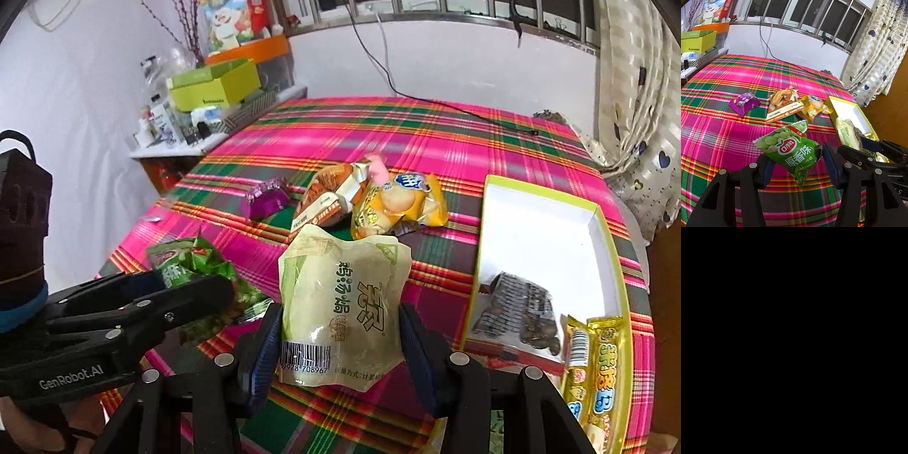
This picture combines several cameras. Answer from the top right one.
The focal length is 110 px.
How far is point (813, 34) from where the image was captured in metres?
0.658

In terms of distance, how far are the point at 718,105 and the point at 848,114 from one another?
1.389ft

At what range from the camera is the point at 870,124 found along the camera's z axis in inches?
12.36

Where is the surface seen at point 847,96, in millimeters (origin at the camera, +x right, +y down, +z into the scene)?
(280, -94, 512)

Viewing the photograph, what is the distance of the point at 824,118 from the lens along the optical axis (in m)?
0.312

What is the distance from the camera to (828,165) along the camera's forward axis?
88mm

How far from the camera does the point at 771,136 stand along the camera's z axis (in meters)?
0.095

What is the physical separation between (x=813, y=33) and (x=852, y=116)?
695 mm

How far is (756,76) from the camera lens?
0.370 meters

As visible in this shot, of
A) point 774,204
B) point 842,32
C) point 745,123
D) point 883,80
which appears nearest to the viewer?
point 774,204

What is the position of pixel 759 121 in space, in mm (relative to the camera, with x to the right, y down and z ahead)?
(-78, 17, 235)

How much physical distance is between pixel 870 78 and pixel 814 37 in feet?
1.953

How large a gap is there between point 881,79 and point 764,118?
41.37 inches

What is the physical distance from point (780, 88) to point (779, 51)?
536 millimetres

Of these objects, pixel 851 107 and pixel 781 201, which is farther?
pixel 851 107

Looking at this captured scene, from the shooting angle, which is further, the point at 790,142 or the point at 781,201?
the point at 781,201

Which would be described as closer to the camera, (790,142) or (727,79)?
(790,142)

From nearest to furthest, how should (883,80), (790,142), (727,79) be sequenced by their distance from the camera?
1. (790,142)
2. (727,79)
3. (883,80)

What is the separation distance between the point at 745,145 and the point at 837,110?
1.011 feet

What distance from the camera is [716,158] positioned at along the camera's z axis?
0.143 metres

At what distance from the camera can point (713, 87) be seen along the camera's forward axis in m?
0.261

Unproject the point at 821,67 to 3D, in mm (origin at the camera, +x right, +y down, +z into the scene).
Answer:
(227, -386, 826)

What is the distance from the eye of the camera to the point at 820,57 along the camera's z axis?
0.761 meters
